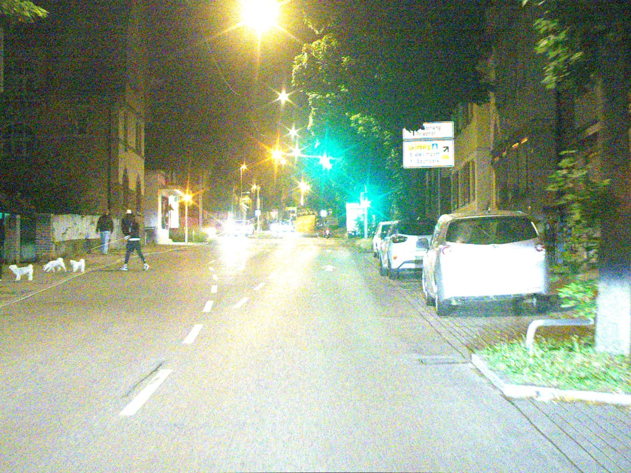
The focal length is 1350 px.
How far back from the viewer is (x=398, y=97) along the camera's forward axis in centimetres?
3829

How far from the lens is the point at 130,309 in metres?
22.3

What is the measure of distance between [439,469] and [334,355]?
6800 millimetres

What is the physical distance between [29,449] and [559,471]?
3.44 m

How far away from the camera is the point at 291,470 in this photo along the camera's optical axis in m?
8.16

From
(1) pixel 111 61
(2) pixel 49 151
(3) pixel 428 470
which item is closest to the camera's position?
(3) pixel 428 470

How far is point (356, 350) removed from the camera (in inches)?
612

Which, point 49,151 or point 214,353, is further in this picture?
point 49,151

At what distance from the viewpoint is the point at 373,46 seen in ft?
126

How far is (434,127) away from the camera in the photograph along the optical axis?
38858mm

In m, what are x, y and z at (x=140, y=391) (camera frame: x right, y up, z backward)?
(-1.53, -1.35, -11.84)

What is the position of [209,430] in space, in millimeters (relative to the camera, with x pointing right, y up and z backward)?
(-763, -1387, -9748)

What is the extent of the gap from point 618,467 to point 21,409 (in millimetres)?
4868

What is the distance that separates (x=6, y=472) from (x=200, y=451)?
134 cm

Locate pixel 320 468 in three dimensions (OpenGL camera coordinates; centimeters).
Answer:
(3, -141, -827)

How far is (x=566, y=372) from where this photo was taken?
11853 mm

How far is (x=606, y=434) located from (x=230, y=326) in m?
10.0

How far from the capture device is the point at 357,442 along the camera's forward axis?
9.35 meters

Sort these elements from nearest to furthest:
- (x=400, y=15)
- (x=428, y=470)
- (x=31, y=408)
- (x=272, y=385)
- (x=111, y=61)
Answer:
(x=428, y=470), (x=31, y=408), (x=272, y=385), (x=400, y=15), (x=111, y=61)

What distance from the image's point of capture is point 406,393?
11.6 meters

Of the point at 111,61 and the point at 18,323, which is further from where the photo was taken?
the point at 111,61

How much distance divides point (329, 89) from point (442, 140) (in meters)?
3.67

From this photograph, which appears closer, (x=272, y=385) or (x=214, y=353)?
(x=272, y=385)
